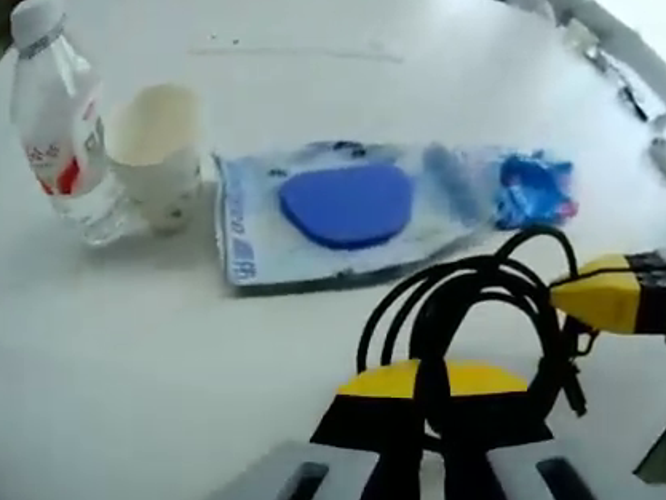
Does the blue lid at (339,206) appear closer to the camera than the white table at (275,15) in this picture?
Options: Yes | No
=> Yes
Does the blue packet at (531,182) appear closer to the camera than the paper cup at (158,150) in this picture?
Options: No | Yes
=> No
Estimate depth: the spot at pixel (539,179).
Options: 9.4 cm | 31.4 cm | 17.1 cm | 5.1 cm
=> 31.4 cm
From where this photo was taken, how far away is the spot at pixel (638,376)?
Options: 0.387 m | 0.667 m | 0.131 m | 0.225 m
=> 0.225 m
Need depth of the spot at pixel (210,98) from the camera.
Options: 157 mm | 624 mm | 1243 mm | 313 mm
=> 313 mm
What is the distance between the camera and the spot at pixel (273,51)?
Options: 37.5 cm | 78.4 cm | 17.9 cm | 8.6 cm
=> 37.5 cm
